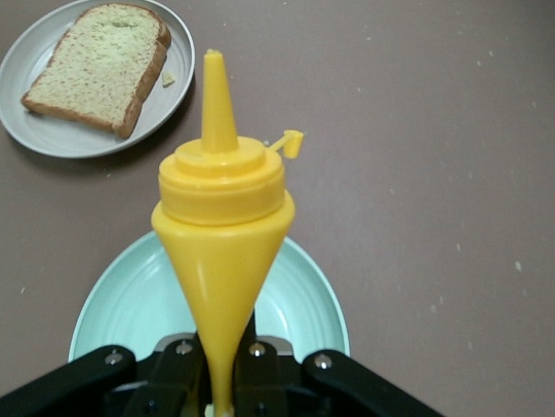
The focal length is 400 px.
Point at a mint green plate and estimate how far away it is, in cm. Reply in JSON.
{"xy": [135, 307], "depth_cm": 31.2}
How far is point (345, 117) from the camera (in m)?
0.381
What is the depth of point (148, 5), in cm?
42.7
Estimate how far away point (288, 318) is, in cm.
30.2
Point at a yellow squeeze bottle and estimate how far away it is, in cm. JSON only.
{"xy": [224, 211], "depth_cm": 10.5}
